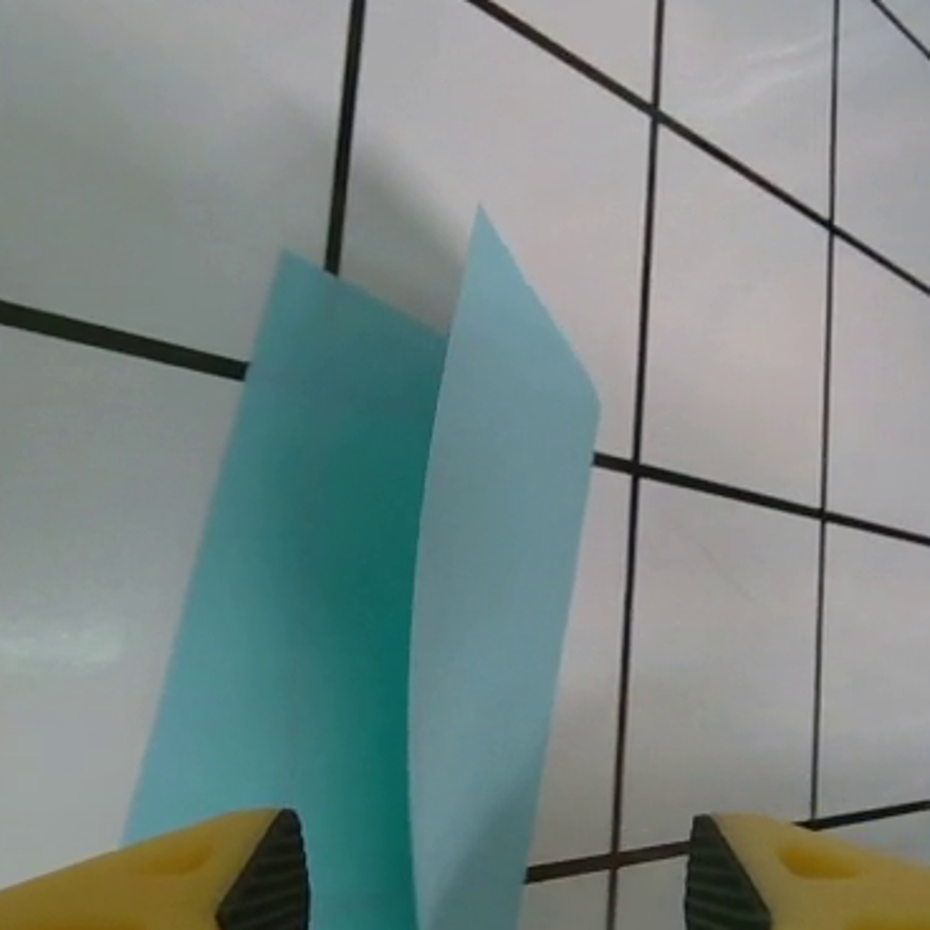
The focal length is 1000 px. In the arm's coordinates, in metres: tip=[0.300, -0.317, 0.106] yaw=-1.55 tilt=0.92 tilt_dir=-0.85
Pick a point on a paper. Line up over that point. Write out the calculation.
Paper: at (367, 663)
Spot straight below the gripper: (72, 736)
Offset right in the image ≈ 0.059 m
Offset up in the image ≈ 0.009 m
Image right, in the arm's axes = (cos(yaw), sin(yaw)) = (cos(-1.55), sin(-1.55)) = (0.021, -1.000)
Image up, in the arm's axes = (-sin(yaw), cos(yaw)) = (1.000, 0.021)
Move = offset right * image right + offset up * image up = 0.059 * (0.021, -1.000) + 0.009 * (1.000, 0.021) = (0.010, -0.059) m
Target = tip + move = (0.300, -0.317) + (0.010, -0.059) = (0.310, -0.376) m
Distance to move = sqrt(0.010^2 + (-0.059)^2) = 0.060 m
Lined up before moving (within 0.02 m)? 0.060 >= 0.02, so no
